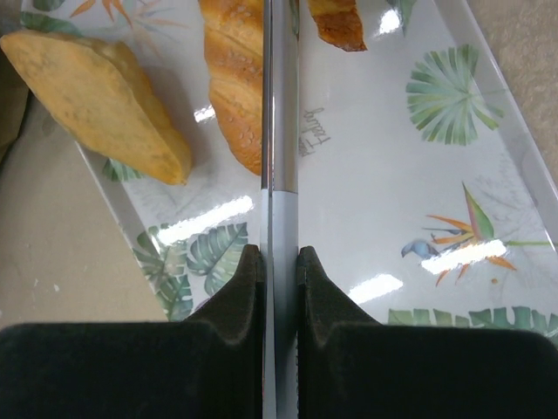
less depth (point (131, 154) vs point (156, 304))	point (131, 154)
point (282, 89) depth value (cm)	13
point (519, 161) depth from viewpoint (cm)	26
distance point (519, 161) to point (68, 165) (cm)	37
depth to point (68, 165) (cm)	34
measured distance point (131, 154) to point (168, 236) (cm)	8
point (168, 236) vs point (48, 98) nearer camera	point (48, 98)
point (282, 89) / point (48, 98) distance (cm)	23
